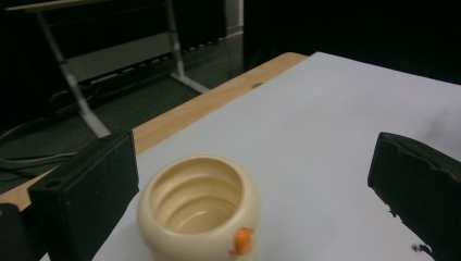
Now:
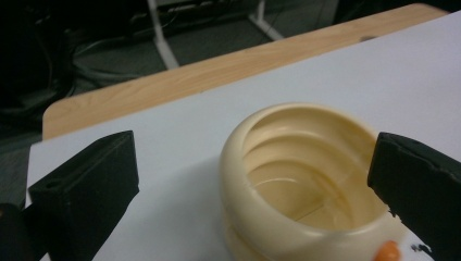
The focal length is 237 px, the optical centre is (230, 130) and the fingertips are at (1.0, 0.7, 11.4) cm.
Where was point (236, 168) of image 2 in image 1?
[148, 221]
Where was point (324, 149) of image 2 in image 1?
[217, 182]
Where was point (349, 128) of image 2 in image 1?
[225, 166]
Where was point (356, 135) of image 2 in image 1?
[229, 169]
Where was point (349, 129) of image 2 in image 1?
[225, 166]
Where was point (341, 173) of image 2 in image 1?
[235, 195]
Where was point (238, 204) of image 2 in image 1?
[156, 242]
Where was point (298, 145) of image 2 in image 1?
[200, 184]
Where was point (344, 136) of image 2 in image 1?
[225, 171]
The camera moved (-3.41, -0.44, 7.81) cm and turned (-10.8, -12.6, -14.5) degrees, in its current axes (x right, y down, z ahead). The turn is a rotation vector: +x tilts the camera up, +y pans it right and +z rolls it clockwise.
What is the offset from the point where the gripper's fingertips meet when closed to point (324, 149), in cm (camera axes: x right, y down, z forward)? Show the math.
Same point in image 1: (217, 182)
Lens distortion: small
With the camera's turn undone = (217, 182) rotated by (10.8, 12.6, 14.5) degrees = (262, 139)
Disparity in x = 262 − 324 = -62 px
Pixels from centre = 262 − 230 = 32 px
Depth = (focal length × move right − pixels from centre × move ahead) ÷ disparity = (237 × (-3.41) − 32 × 7.81) ÷ (-62) = (-808.17 − 249.92) ÷ (-62) = -1058.09 ÷ (-62) = 17.1 cm
Right of the camera = (x − centre x) × depth ÷ focal length = (324 − 230) × 17.1 ÷ 237 = 6.8 cm
Down from the camera = (y − centre y) × depth ÷ focal length = (149 − 130) × 17.1 ÷ 237 = 1.4 cm
From the fingertips = (right, down, depth) − fingertips = (6.8, 1.4, 17.1) − (1.0, 0.7, 11.4) = (5.8, 0.7, 5.7) cm
Between the fingers? no
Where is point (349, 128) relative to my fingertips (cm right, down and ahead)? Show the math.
Same point in image 1: (225, 166)
Lens distortion: small
With the camera's turn undone = (225, 166) rotated by (10.8, 12.6, 14.5) degrees = (274, 126)
Disparity in x = 274 − 349 = -75 px
Pixels from centre = 274 − 230 = 44 px
Depth = (focal length × move right − pixels from centre × move ahead) ÷ disparity = (237 × (-3.41) − 44 × 7.81) ÷ (-75) = (-808.17 − 343.64) ÷ (-75) = -1151.81 ÷ (-75) = 15.4 cm
Right of the camera = (x − centre x) × depth ÷ focal length = (349 − 230) × 15.4 ÷ 237 = 7.7 cm
Down from the camera = (y − centre y) × depth ÷ focal length = (128 − 130) × 15.4 ÷ 237 = -0.1 cm
From the fingertips = (right, down, depth) − fingertips = (7.7, -0.1, 15.4) − (1.0, 0.7, 11.4) = (6.7, -0.8, 4.0) cm
Between the fingers? no
